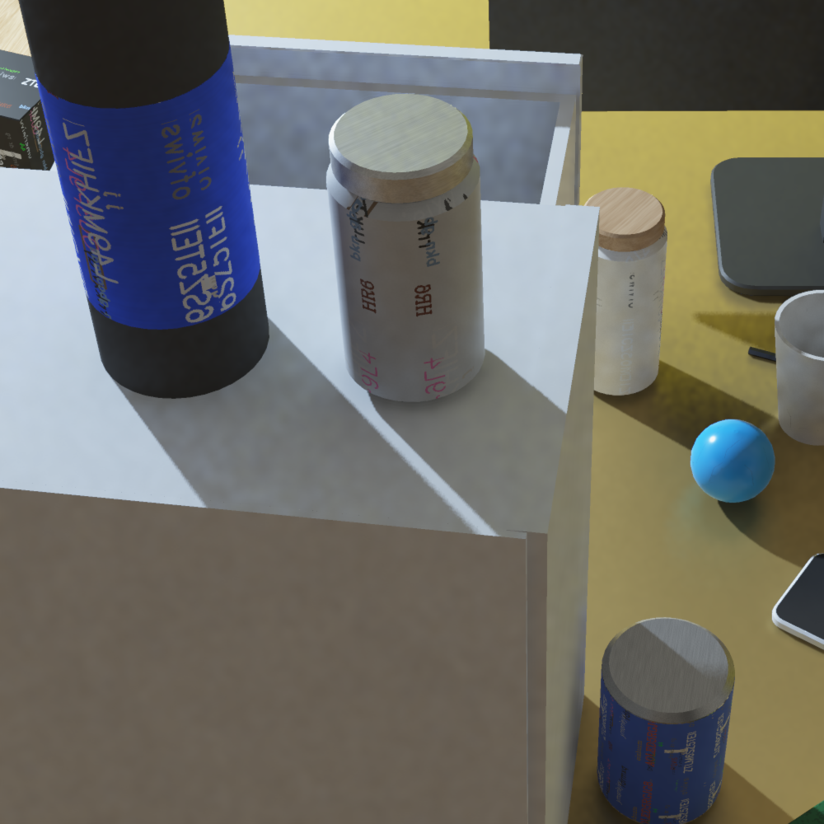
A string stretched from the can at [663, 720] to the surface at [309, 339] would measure 32.5 cm.
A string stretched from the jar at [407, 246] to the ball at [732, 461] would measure 54.8 cm.
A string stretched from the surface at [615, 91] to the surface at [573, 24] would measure 6.7 cm.
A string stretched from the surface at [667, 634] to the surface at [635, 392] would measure 32.5 cm.
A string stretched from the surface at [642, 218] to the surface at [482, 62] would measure 26.9 cm.
